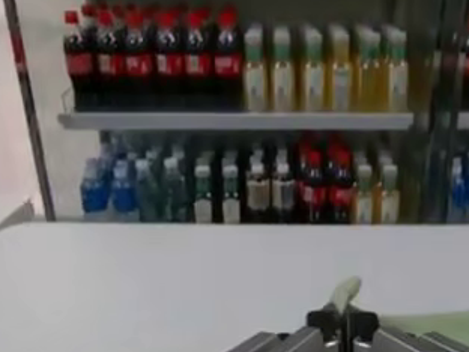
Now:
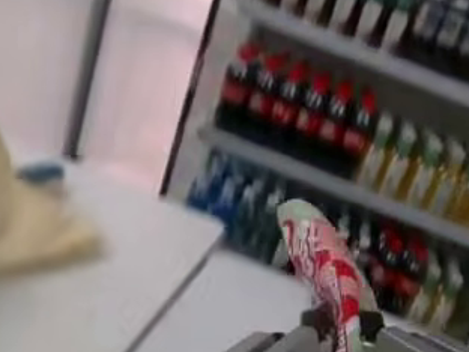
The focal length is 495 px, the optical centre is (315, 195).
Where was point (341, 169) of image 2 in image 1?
[225, 101]
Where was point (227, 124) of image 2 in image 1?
[87, 99]
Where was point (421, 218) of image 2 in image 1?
[330, 121]
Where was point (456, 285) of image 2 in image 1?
[391, 174]
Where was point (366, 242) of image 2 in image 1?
[284, 169]
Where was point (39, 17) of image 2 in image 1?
out of view
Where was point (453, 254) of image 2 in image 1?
[381, 145]
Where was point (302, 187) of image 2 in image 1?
[202, 136]
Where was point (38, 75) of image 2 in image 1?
out of view
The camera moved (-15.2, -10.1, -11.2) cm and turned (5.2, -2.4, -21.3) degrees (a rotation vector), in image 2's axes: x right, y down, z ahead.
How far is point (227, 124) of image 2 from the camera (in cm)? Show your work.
Same point in image 1: (87, 99)
Lens distortion: small
Corrected for the turn = (87, 99) rotated by (-5.2, 2.4, 21.3) degrees = (156, 76)
Shift in x = 156 - 227 = -71 px
Pixels from centre = 156 - 315 = -159 px
Depth = (focal length * move right - pixels from centre * move ahead) / shift = (495 * (-15.2) - (-159) * (-11.2)) / (-71) = (-7524 - 1780.8) / (-71) = -9304.8 / (-71) = 131.1 cm
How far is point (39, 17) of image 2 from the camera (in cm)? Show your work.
Same point in image 1: out of view, so can't triangulate
Estimated depth ~ 167.6 cm
